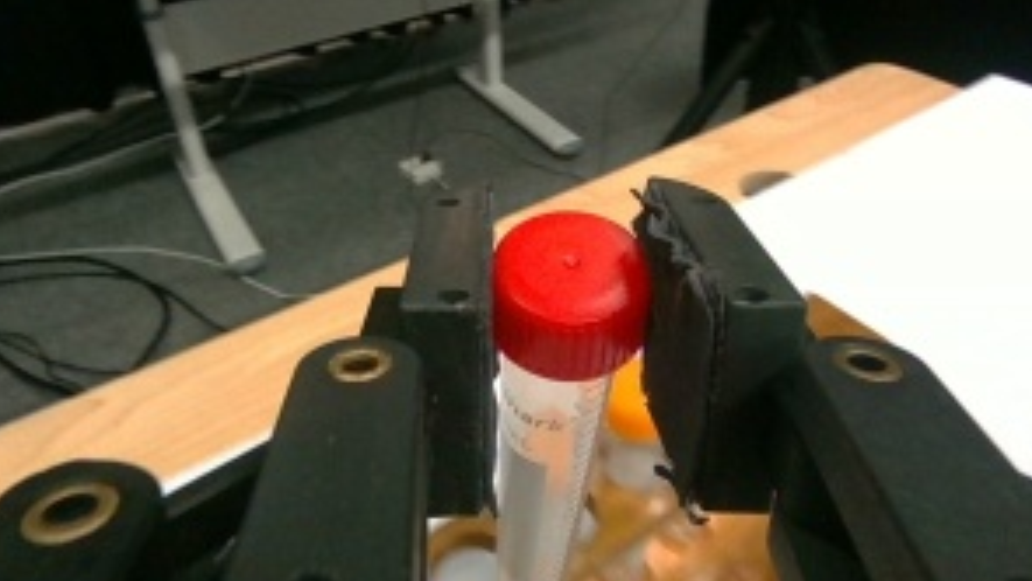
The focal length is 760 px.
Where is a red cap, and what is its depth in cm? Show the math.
Pixel: (571, 302)
Opposite edges: (571, 215), (571, 379)
Size in the image = 379 - 215 = 164 px
True size ~ 2.0 cm
Depth = focal length * true size / size in the image = 760 * 2.0 / 164 = 9.3 cm
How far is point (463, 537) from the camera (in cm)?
21.1
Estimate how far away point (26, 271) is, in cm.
146.6
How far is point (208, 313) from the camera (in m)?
1.35
